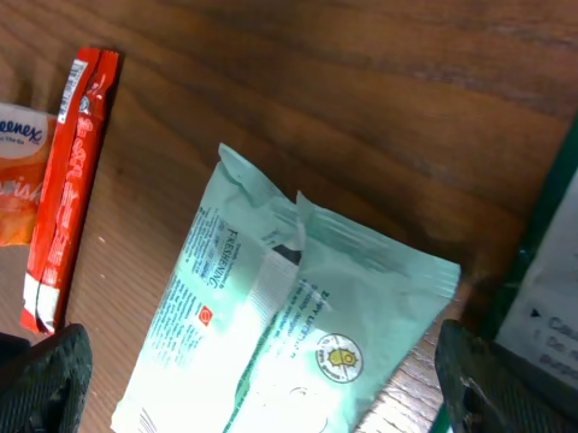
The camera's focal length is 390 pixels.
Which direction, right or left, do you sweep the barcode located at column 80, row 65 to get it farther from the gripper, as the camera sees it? Left
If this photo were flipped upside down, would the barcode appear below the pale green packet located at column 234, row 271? Yes
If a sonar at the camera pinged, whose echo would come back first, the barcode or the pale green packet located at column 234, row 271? The pale green packet
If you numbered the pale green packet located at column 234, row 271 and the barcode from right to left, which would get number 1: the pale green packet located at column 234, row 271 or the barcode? The pale green packet
